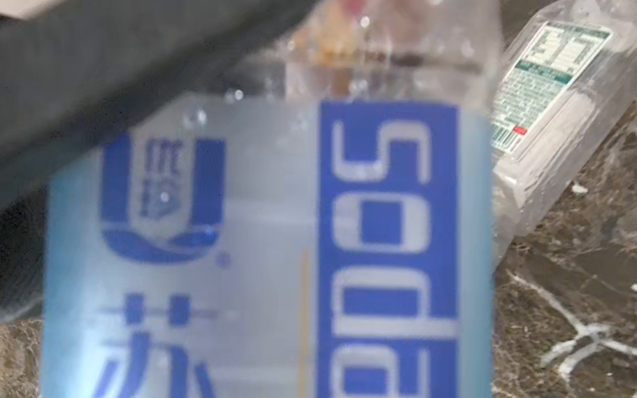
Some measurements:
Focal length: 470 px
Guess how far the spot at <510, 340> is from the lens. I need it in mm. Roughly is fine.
256 mm.
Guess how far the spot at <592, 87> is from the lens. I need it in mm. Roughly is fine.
242 mm.
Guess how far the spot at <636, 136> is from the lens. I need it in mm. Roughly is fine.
282 mm.
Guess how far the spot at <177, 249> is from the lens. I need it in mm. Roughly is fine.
50 mm.
